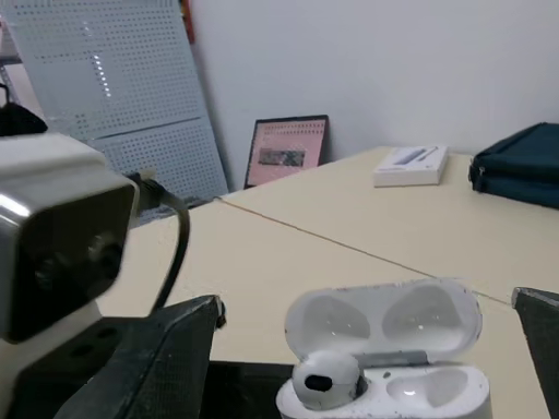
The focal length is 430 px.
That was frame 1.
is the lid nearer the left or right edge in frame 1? Right
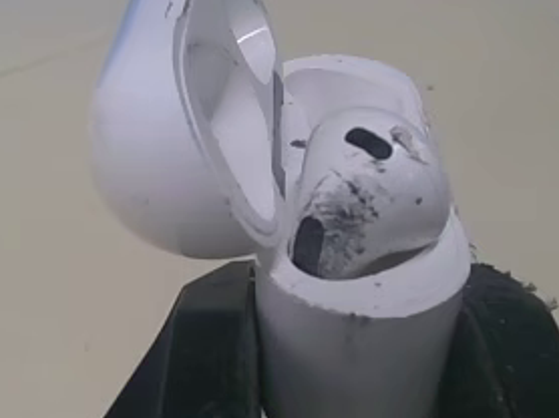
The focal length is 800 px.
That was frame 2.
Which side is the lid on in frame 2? Left
